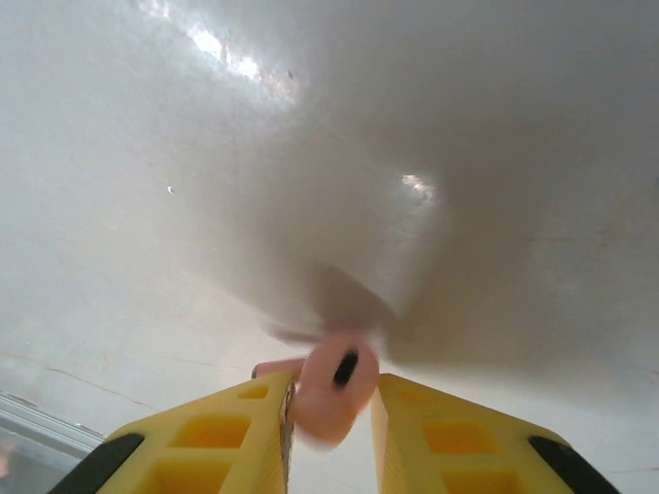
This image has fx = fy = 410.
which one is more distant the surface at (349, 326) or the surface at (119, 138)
surface at (349, 326)
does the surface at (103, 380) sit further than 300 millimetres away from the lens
no
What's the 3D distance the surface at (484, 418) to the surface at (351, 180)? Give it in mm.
47
